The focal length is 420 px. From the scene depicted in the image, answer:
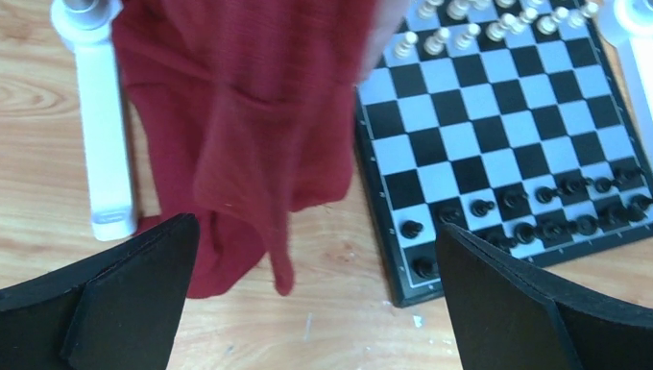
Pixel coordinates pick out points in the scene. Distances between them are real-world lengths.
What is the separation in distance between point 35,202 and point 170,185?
0.12 metres

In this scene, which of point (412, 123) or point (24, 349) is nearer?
point (24, 349)

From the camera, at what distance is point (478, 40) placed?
0.40 m

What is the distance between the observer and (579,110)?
403 millimetres

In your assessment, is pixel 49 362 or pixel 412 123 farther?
pixel 412 123

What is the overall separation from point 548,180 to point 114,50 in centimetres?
39.3

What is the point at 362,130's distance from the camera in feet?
1.19

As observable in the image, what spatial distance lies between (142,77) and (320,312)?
0.24m

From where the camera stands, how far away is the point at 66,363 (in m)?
0.07

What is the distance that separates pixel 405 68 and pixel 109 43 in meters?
0.26

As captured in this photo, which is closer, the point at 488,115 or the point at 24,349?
the point at 24,349

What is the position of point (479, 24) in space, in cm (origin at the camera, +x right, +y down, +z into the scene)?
(14.9, -15.7, 40.3)

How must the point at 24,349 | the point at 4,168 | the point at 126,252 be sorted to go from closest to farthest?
the point at 24,349
the point at 126,252
the point at 4,168

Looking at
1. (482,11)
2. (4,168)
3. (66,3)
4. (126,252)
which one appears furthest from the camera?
(482,11)

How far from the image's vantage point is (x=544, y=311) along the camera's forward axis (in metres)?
0.08

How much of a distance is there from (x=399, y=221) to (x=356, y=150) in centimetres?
7.1

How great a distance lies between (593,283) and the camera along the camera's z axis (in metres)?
0.39

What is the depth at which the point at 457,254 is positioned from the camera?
12.9cm

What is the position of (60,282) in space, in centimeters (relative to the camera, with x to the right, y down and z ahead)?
(-5.5, 2.0, 8.4)

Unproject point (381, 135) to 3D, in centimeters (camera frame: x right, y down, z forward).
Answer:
(4.8, -4.3, 36.4)

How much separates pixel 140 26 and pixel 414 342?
0.34 metres

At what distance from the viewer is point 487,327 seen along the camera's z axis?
0.11 meters

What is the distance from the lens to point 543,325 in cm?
8.0
